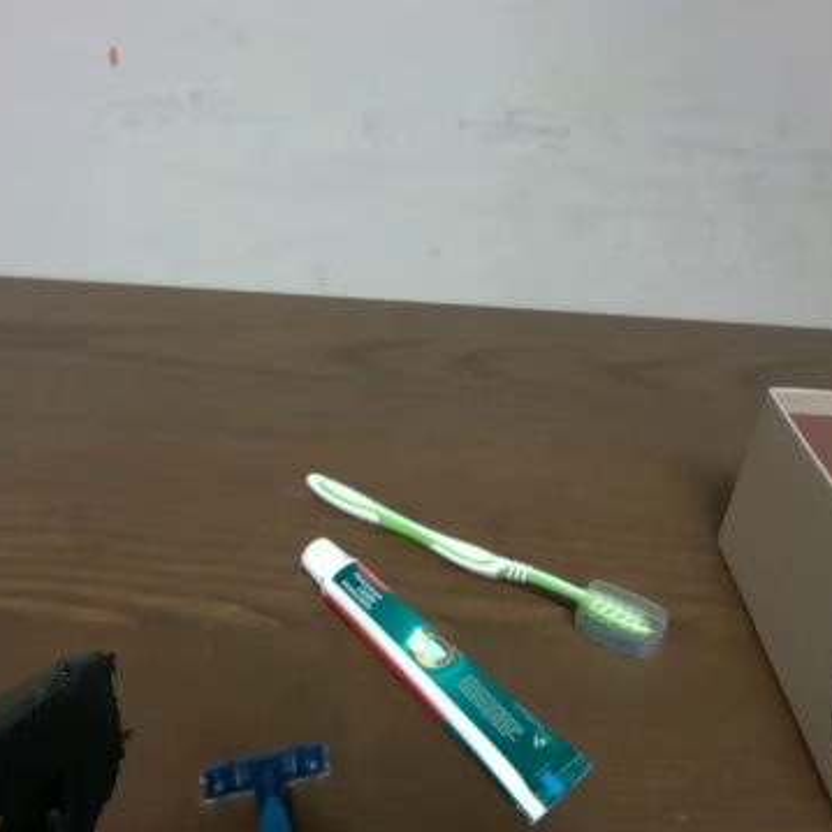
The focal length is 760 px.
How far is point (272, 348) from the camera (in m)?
0.525
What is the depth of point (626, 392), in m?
0.519
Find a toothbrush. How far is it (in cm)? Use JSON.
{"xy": [622, 617], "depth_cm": 31.7}
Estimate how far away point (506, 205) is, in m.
0.575
